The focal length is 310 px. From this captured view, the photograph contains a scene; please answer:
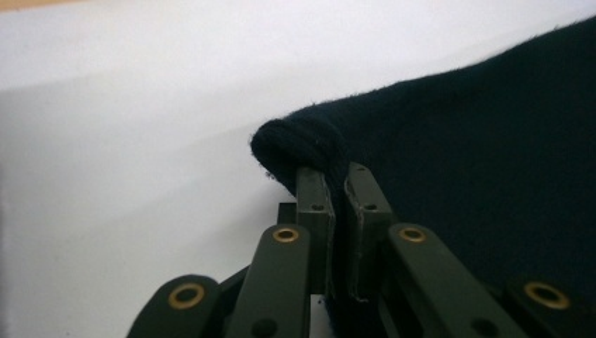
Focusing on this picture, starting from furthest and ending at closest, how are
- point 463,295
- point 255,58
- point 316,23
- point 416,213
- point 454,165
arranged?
point 316,23 > point 255,58 > point 454,165 > point 416,213 > point 463,295

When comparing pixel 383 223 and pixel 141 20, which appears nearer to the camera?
pixel 383 223

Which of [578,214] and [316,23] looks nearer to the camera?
[578,214]

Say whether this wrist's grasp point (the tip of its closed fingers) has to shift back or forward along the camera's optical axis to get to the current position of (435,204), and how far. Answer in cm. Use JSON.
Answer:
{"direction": "forward", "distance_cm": 3.2}

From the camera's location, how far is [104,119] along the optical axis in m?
0.161

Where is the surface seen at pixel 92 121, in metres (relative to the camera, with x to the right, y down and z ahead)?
(-0.108, -0.024, 0.159)

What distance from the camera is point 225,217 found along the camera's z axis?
0.466 feet

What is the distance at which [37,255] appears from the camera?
0.123m

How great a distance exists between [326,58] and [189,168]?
12.0 cm

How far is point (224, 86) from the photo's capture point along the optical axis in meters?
0.184

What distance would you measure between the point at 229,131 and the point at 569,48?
26.5 centimetres

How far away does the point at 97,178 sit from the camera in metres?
0.143

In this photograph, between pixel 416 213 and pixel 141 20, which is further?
pixel 141 20

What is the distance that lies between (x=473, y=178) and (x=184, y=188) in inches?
5.85

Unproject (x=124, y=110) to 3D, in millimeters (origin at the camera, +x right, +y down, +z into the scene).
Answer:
(-94, -32, 165)

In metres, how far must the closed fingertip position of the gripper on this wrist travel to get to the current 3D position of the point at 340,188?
0.019

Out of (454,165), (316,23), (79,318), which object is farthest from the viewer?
(316,23)

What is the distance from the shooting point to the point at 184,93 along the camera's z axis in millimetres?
177

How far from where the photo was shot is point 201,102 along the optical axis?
17.5cm

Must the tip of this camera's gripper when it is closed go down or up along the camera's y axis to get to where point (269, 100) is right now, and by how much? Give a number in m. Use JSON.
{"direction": "up", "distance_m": 0.047}

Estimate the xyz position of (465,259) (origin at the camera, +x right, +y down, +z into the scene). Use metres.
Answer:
(0.070, 0.038, 0.125)

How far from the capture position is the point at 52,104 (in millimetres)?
161

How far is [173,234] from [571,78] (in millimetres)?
277

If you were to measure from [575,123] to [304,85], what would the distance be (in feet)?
0.571

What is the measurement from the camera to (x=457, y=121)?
181 millimetres

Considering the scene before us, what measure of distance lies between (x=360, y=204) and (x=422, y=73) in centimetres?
17.1

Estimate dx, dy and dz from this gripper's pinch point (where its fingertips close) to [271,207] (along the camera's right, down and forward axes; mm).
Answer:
(-23, 12, 35)
